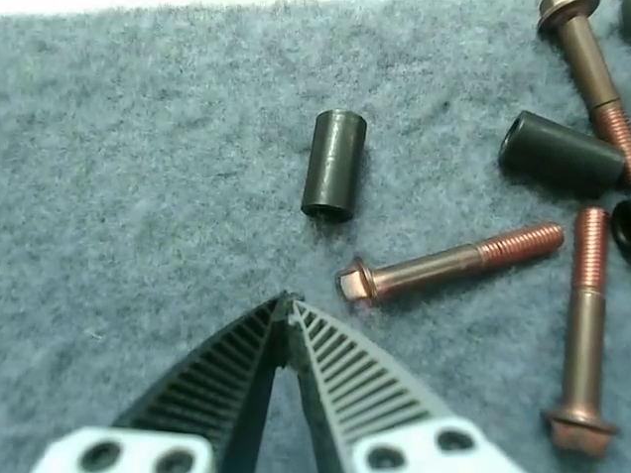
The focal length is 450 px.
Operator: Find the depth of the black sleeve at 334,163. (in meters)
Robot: About 0.145 meters.
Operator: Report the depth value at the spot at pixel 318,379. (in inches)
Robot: Maybe 3.6 inches.
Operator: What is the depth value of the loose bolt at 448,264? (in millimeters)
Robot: About 140 millimeters from the camera.
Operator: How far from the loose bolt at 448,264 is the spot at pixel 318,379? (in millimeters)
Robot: Just about 66 millimeters.
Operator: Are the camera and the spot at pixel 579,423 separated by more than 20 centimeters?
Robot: No.
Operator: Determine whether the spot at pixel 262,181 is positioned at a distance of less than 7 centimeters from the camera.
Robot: No.
